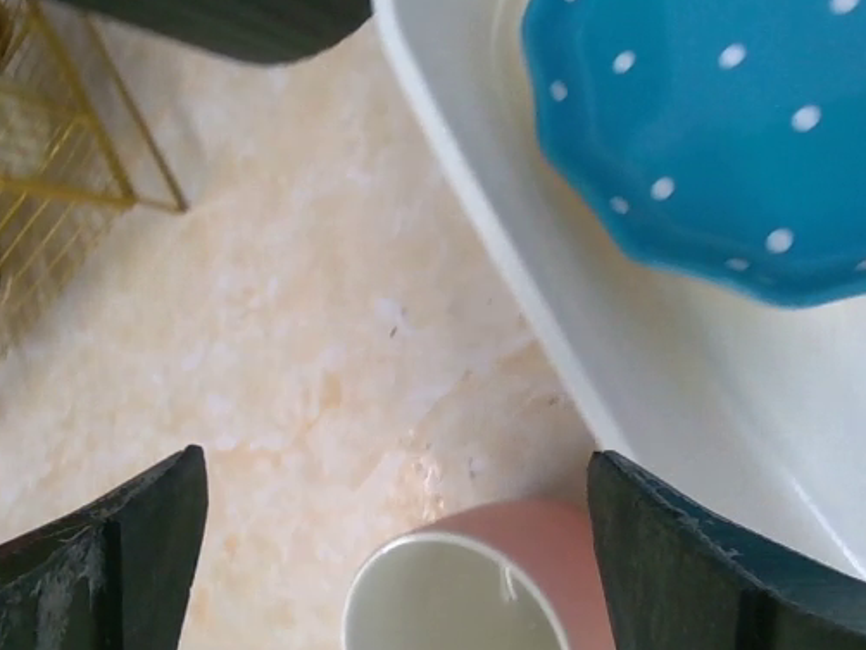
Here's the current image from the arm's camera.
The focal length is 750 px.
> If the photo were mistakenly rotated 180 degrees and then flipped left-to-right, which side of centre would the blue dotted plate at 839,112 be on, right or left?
Right.
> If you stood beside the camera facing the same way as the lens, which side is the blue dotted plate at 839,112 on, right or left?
Right.
